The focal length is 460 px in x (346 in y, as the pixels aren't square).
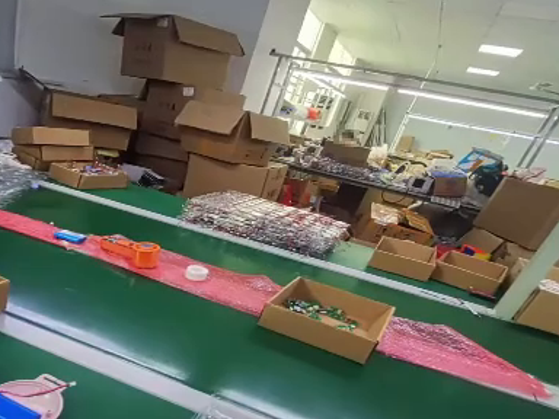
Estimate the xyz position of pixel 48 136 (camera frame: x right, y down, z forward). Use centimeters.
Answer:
(-80.2, -33.3, 156.5)

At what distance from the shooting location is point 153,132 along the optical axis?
2.816 metres

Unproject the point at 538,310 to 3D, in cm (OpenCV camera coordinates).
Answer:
(63.8, 33.9, 117.0)

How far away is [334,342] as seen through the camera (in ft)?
2.565

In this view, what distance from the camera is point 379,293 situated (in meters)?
1.393

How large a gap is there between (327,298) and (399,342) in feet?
0.585

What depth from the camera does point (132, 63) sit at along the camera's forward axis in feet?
9.422

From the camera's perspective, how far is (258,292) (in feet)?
3.150

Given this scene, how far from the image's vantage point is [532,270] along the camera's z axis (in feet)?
3.759

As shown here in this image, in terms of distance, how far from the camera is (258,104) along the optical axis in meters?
4.091

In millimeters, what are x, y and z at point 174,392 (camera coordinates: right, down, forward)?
(-138, 320, 563)

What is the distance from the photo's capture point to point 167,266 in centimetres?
97.8

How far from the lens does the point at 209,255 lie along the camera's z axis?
1.436 meters
